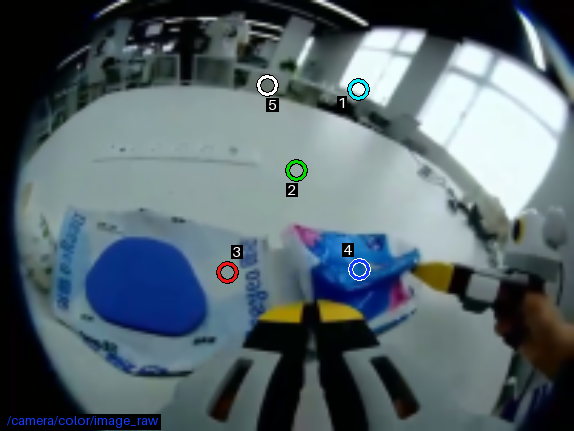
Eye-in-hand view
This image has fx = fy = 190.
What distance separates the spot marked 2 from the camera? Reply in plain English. Measured from the camera, the spot marked 2 is 1.0 feet away.
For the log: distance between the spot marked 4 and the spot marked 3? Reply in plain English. The distance of the spot marked 4 from the spot marked 3 is about 0.3 feet.
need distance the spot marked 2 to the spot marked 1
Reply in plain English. The Euclidean distance from the spot marked 2 to the spot marked 1 measures 12.1 feet.
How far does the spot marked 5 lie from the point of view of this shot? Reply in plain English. The photo places the spot marked 5 at a depth of 7.3 feet.
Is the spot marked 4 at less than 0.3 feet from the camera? No.
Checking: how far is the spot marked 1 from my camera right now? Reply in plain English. The depth at the spot marked 1 is 9.5 feet.
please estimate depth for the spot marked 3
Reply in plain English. The spot marked 3 appears at a camera distance of 0.4 feet.
